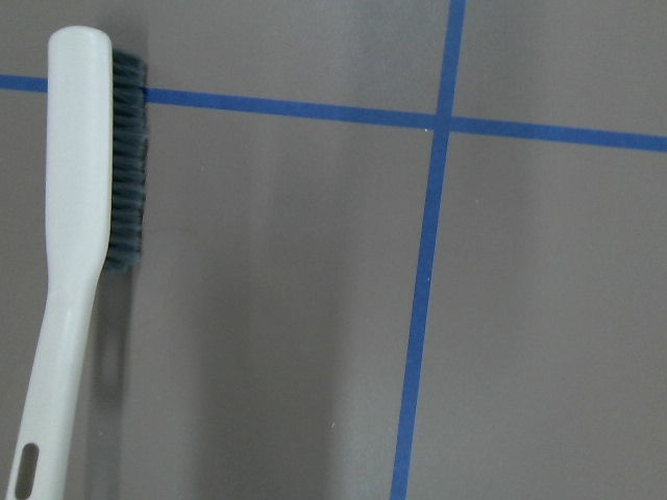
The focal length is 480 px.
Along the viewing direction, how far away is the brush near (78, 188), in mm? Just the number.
279
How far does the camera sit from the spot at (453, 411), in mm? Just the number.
310
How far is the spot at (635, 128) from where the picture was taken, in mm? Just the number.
303
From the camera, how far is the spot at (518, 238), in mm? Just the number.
308
